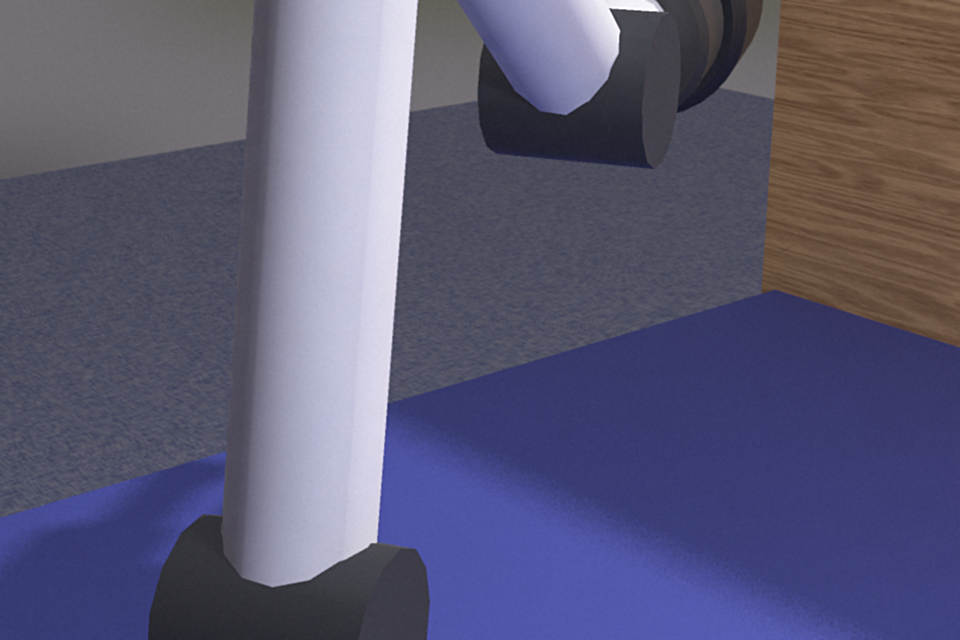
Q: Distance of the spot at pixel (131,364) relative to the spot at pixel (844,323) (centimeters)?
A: 270.7 centimeters
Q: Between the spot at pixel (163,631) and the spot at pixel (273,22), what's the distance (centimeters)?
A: 16.0 centimeters
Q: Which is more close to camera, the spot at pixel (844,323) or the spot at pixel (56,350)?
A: the spot at pixel (844,323)
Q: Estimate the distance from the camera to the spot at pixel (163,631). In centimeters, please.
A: 45.5 centimeters
